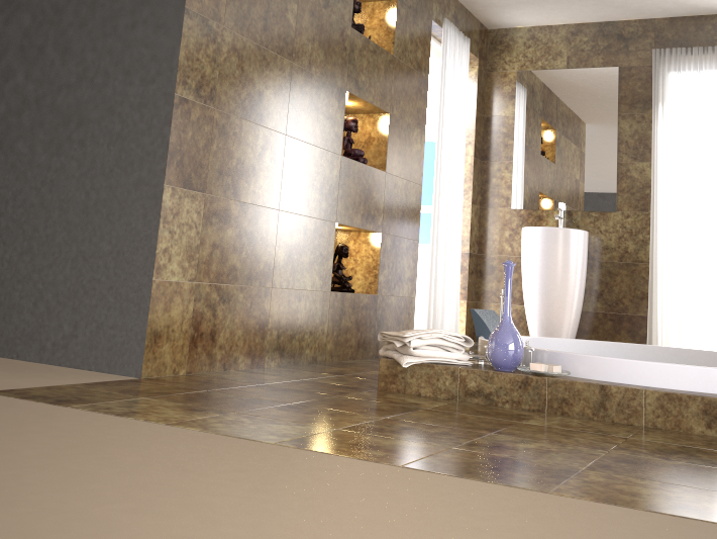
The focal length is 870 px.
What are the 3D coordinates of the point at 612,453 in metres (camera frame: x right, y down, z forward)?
(0.69, 0.49, 2.51)

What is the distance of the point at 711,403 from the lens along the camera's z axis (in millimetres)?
3044

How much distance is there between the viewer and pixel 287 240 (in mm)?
4179

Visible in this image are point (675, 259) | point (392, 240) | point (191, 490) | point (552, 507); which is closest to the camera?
point (191, 490)

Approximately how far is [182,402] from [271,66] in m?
1.77

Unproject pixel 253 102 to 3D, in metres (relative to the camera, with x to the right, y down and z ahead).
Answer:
(-0.47, -0.74, 3.83)

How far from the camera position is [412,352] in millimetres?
3480

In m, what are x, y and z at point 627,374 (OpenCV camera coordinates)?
(0.97, 0.37, 3.29)

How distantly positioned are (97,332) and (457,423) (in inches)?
56.8

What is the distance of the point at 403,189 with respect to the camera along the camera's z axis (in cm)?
540

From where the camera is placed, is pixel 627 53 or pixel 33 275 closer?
pixel 33 275

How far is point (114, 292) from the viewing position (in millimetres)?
3385

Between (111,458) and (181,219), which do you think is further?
(181,219)

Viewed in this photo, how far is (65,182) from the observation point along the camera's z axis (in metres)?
3.54

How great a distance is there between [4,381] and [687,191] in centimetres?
478

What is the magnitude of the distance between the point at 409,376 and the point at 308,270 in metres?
1.06

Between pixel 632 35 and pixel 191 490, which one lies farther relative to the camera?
pixel 632 35

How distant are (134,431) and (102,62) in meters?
1.84

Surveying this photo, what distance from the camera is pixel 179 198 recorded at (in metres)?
3.41

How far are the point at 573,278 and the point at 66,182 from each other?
3.70 metres

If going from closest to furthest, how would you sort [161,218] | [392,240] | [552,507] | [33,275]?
[552,507] < [161,218] < [33,275] < [392,240]

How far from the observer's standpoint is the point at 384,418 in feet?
9.23

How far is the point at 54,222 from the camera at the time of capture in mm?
3548
